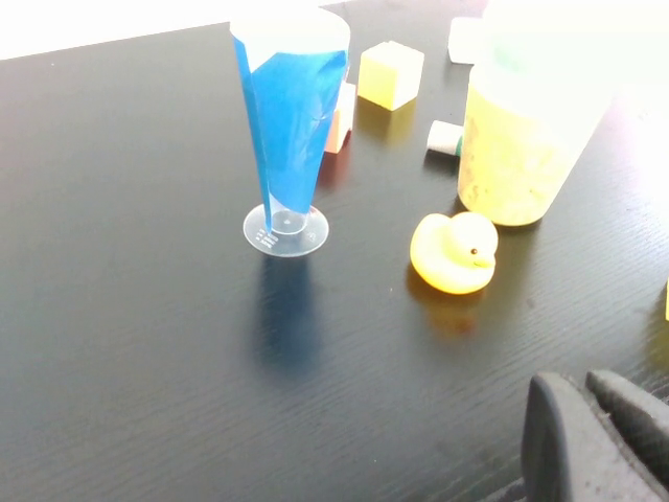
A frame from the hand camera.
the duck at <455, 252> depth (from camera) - 14 inches
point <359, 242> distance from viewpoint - 16 inches
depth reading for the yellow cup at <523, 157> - 15 inches
